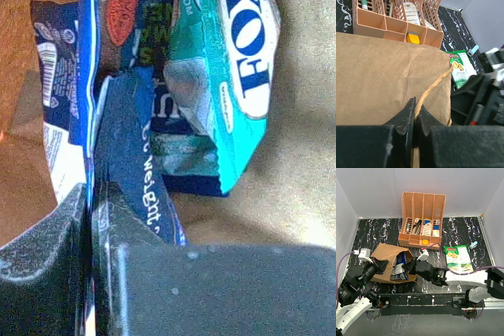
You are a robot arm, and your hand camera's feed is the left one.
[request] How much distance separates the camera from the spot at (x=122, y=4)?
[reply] 132 mm
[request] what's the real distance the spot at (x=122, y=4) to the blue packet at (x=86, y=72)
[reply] 34 mm
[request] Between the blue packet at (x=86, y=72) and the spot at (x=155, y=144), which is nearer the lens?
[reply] The blue packet at (x=86, y=72)
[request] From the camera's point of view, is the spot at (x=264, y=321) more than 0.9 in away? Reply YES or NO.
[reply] YES
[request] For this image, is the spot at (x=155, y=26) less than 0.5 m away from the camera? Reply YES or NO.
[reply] YES
